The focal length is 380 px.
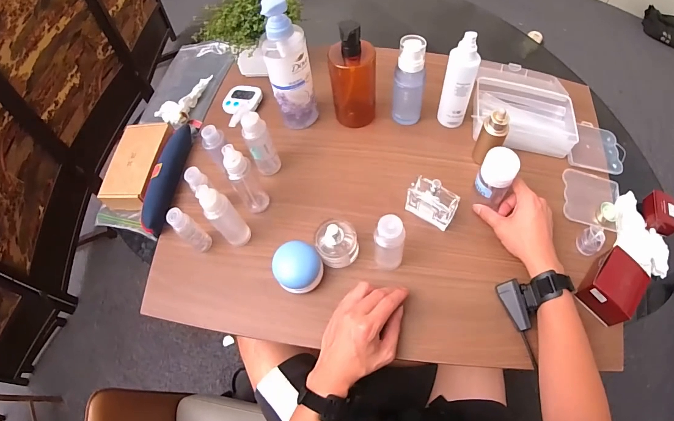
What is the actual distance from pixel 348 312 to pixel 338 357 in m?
0.06

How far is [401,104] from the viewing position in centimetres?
57.6

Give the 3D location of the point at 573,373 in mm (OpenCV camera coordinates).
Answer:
(277, 190, 351)

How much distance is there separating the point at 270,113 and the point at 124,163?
0.29 metres

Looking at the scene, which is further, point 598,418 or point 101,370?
point 101,370

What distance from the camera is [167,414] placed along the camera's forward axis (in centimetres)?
64.2

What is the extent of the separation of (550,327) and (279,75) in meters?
0.50

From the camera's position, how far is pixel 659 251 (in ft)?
1.55

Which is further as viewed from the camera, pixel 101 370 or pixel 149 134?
pixel 101 370

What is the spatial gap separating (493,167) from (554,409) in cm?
32.2

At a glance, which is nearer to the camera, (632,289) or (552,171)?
(632,289)

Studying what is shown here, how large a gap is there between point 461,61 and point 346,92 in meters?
0.19

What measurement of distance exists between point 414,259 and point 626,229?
0.38 meters

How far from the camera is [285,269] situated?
477 mm

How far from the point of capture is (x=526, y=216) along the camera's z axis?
450 mm

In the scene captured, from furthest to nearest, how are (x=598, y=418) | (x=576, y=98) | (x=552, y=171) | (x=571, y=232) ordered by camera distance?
(x=576, y=98) > (x=552, y=171) > (x=571, y=232) > (x=598, y=418)

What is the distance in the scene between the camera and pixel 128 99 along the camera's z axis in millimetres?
1522

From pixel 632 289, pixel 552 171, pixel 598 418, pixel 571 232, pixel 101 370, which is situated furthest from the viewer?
pixel 101 370

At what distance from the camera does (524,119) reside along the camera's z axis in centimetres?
57.0

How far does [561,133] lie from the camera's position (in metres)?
0.54

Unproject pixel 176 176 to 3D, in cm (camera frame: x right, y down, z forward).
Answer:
(-27.8, -6.4, 60.8)

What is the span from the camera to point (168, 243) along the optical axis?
0.57m

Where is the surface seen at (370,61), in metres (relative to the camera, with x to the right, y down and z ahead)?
(0.041, -0.219, 0.523)
